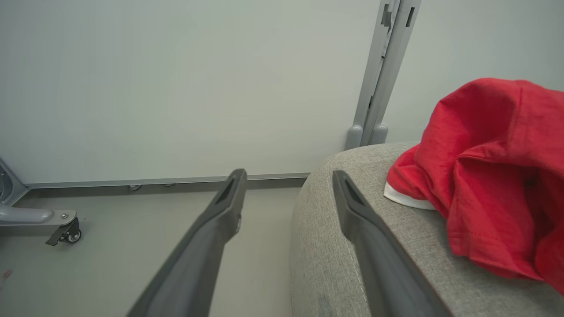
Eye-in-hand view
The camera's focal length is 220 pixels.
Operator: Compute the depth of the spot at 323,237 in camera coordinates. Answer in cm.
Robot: 22.8 cm.
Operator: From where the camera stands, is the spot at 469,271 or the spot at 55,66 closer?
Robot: The spot at 469,271.
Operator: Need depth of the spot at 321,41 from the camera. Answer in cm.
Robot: 44.8 cm.
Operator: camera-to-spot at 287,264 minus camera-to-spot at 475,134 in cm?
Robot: 33.3 cm.
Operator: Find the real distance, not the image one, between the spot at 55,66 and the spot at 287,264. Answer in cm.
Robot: 66.1 cm.
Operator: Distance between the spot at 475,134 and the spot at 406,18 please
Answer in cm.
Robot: 38.6 cm.
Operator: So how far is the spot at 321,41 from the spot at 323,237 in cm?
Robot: 39.6 cm.
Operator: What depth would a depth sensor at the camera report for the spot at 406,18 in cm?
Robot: 43.4 cm.
